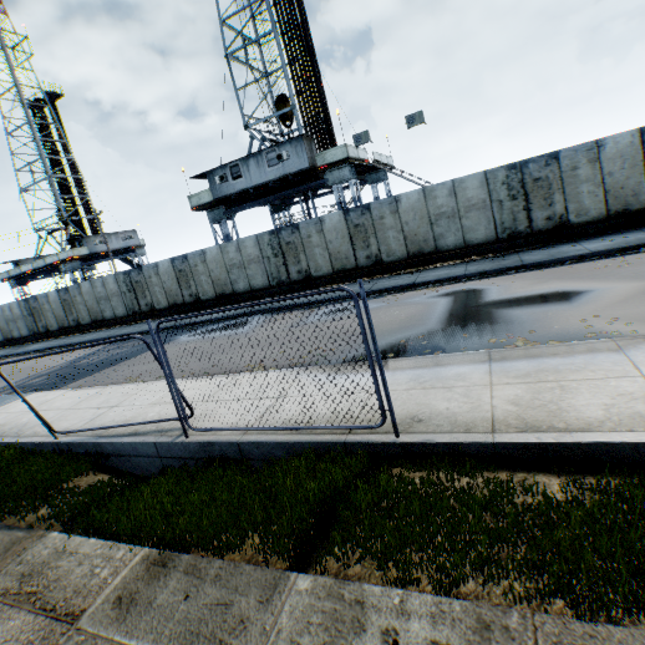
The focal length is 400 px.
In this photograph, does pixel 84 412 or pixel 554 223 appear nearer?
pixel 84 412

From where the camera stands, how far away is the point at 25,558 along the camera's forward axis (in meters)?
4.94

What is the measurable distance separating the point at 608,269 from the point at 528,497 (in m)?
9.72

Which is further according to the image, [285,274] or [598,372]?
[285,274]

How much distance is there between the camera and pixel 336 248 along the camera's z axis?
1909cm

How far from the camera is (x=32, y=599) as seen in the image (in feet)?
14.0

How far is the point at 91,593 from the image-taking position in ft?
13.6

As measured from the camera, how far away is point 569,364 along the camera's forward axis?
21.0ft

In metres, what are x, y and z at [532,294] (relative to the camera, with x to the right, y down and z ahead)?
(5.57, -0.80, 10.95)

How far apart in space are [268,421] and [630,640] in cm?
509

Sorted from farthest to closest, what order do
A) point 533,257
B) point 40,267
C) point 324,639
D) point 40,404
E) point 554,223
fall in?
point 40,267
point 554,223
point 533,257
point 40,404
point 324,639

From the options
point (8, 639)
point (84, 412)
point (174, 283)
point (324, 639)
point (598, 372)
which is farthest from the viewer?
point (174, 283)

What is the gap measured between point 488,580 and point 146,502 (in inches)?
166

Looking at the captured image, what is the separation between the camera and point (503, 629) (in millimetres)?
3004

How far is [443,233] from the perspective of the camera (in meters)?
17.2

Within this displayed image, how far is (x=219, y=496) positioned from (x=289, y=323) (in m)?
9.98

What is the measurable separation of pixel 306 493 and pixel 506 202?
1509 cm

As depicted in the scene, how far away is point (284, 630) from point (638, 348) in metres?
6.27

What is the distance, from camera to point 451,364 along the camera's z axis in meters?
7.43

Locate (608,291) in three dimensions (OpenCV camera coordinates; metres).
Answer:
(6.65, -0.76, 9.69)

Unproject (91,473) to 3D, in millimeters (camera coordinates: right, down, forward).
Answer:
(-4338, 2805, 7439)

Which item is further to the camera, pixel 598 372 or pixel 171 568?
pixel 598 372

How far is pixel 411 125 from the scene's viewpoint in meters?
19.1
